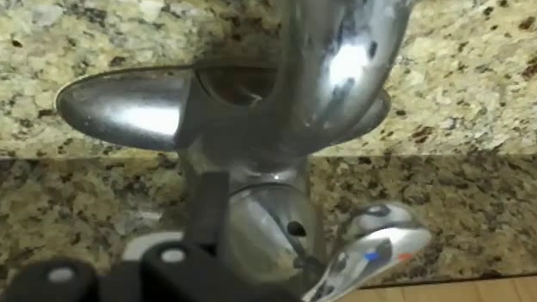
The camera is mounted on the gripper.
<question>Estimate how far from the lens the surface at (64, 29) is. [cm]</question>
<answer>Roughly 24.7 cm.</answer>
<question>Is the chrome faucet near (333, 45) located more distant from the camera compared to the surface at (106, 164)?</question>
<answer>No.</answer>
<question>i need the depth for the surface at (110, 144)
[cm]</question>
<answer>Roughly 31.2 cm.</answer>
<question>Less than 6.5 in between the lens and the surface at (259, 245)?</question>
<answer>No.</answer>
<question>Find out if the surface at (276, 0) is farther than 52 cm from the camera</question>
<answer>No.</answer>
